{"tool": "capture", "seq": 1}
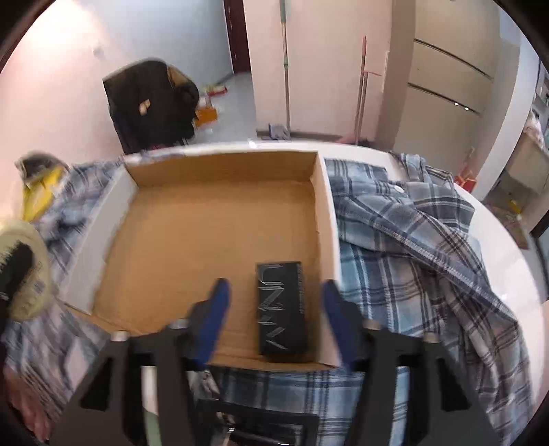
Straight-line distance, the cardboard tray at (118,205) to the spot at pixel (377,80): 1530 mm.
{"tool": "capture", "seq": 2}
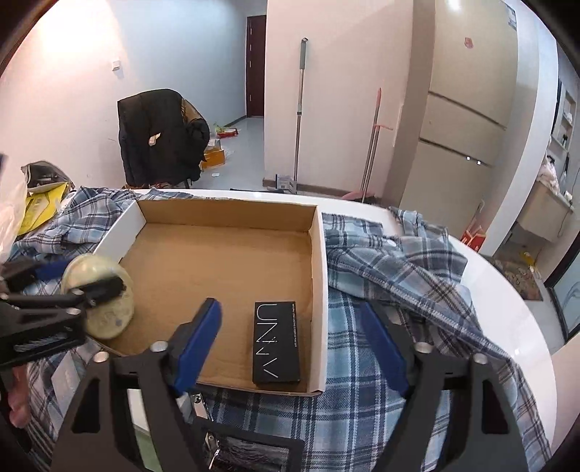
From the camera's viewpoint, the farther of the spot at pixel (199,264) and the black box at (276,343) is the spot at pixel (199,264).
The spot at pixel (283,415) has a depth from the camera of 128 mm.
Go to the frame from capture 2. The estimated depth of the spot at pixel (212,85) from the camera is 2475 mm.
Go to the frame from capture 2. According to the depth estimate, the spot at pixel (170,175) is 1285 mm from the camera.
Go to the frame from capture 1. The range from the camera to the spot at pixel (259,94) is 1341 mm.
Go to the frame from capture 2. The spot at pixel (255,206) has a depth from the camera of 243 mm.
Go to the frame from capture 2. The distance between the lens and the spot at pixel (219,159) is 2079 mm.
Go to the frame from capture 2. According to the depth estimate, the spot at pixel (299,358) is 158 mm from the camera.
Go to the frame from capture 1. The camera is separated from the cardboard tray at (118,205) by 206 mm.
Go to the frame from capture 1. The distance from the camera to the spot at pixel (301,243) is 185 mm.
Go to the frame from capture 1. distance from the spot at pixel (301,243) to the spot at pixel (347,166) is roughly 129 mm
